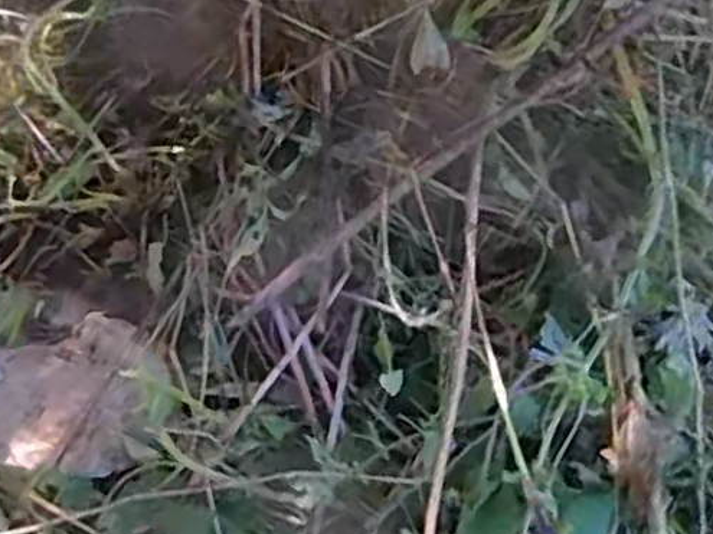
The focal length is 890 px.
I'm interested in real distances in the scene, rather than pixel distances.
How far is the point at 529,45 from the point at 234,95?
0.573ft

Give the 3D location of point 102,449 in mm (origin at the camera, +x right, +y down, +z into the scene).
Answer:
(-149, 107, 509)

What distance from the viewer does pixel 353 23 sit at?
0.549m

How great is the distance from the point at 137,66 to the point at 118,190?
115 millimetres

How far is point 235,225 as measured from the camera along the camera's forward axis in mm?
517

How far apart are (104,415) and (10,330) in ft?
0.317

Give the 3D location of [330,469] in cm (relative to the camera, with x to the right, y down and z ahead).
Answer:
(-1.6, 11.4, 49.9)

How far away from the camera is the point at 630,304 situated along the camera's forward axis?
1.711 feet

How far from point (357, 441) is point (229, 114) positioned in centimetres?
21.5

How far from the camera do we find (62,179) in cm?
60.3

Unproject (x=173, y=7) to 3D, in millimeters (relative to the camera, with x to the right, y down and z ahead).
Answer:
(-137, -191, 654)

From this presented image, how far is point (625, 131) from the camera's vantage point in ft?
1.934

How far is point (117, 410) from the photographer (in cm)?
51.9

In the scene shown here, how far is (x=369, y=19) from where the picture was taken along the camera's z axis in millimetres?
549

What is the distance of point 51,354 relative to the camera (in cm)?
55.0

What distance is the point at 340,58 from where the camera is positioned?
530 mm
